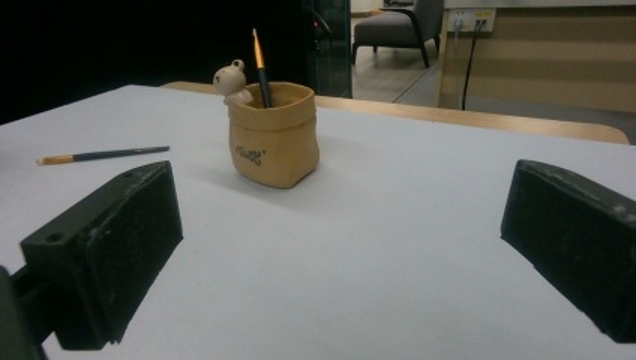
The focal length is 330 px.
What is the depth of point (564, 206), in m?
0.070
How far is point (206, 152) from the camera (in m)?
0.375
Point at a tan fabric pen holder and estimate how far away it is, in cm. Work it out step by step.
Position in the image: (275, 152)
Edge pixels: (229, 137), (315, 133)
Size in the image = √((315 − 229)² + (137 − 133)²) = 86 px
Real size ≈ 7.8 cm
Depth = focal length × real size / size in the image = 330 × 7.8 / 86 = 29.9 cm
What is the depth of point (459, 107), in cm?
151.7
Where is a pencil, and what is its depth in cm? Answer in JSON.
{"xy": [60, 159], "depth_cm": 37.5}
